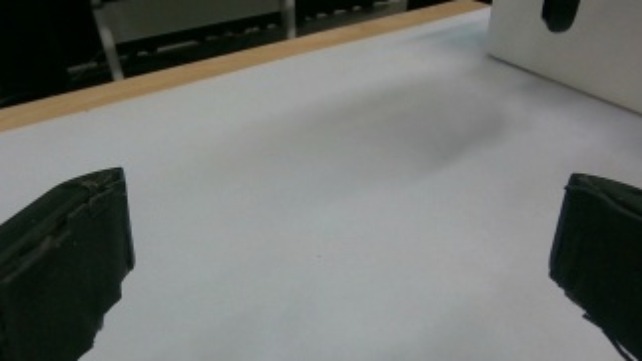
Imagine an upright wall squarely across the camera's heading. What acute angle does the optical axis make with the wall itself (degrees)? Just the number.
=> 52
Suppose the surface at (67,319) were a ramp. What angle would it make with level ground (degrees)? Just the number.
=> 89
